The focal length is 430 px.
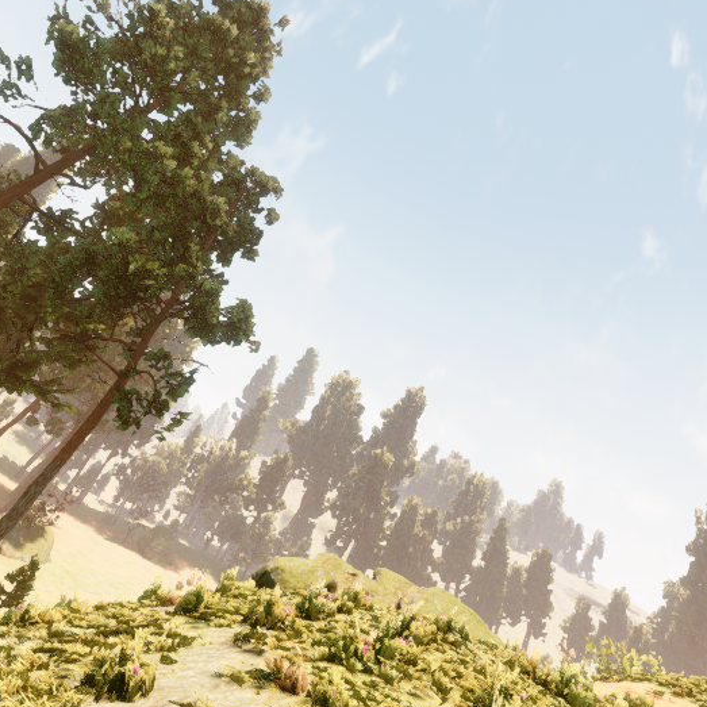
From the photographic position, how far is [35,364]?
1166 inches

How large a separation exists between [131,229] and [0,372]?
11.8 metres

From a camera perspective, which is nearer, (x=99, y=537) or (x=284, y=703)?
(x=284, y=703)

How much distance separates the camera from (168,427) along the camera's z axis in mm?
22167

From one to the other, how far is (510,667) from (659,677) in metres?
7.89

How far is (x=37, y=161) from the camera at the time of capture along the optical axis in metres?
26.2

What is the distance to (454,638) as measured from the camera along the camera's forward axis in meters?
6.95

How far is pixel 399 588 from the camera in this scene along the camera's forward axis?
1380 cm

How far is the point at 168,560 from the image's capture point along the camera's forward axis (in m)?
80.5

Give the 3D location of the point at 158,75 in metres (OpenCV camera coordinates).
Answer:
(-12.09, -17.59, 27.19)

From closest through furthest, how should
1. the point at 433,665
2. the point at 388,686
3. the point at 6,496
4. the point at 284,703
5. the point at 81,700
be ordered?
the point at 81,700 < the point at 284,703 < the point at 388,686 < the point at 433,665 < the point at 6,496

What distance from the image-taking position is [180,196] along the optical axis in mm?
27333

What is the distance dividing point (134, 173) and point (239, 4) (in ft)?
57.0

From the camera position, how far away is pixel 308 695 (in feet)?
13.7

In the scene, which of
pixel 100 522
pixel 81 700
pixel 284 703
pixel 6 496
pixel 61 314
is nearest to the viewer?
pixel 81 700

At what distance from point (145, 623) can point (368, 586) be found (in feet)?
28.1

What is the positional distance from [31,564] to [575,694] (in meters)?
30.8

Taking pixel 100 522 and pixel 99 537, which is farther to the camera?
pixel 100 522

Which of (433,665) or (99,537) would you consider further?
(99,537)

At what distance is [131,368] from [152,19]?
63.3 feet

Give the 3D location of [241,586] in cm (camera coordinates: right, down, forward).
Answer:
(-225, 472, 933)

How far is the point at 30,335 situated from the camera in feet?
107

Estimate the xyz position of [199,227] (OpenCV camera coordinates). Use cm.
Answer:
(-1021, -859, 2947)
